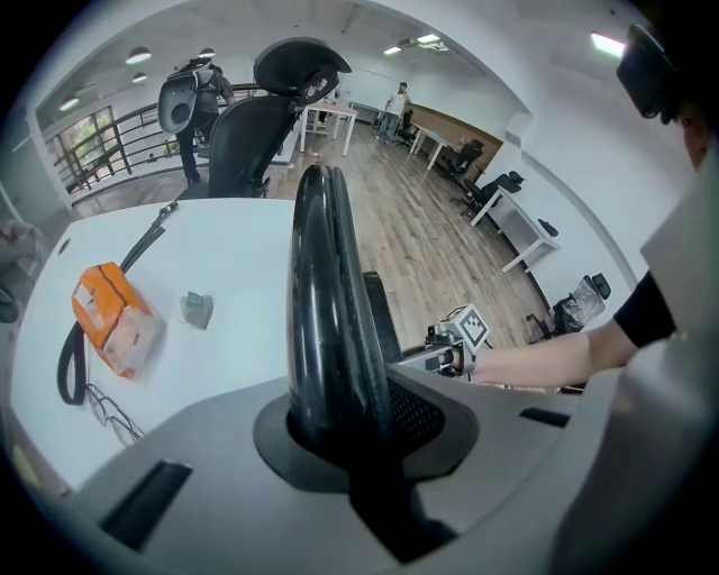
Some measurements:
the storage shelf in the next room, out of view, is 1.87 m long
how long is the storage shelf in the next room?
the storage shelf is 1.87 m long.
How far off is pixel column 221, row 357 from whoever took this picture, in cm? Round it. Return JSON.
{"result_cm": 17}
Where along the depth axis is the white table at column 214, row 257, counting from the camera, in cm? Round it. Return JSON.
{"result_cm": 24}
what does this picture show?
a wide fisheye shot of a workspace with a cluttered white table, office chairs and a few people around.
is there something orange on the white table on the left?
yes, there is
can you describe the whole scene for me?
it's a fisheye view of a bright, open office-like room with a wood-look floor, white walls, desks and dark chairs. up close there's a white table with an orange item, a strap and a pair of glasses on it, next to a big black and grey device. a person's arm reaches in from the right, and a couple of other people are standing further back.
